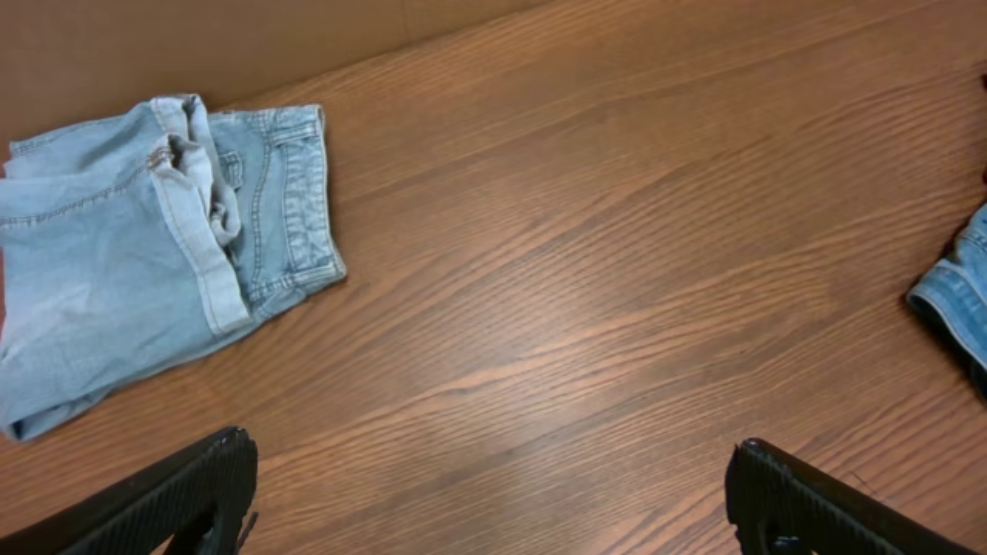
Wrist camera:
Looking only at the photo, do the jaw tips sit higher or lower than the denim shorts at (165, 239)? In the photo, the jaw tips appear lower than the denim shorts at (165, 239).
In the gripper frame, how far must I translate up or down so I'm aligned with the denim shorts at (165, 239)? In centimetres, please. The gripper should go 8.4 centimeters down.
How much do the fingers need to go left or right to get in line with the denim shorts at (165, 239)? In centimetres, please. 28.2 centimeters left, more or less.
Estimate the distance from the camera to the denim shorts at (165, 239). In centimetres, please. I'd say 42.5 centimeters.
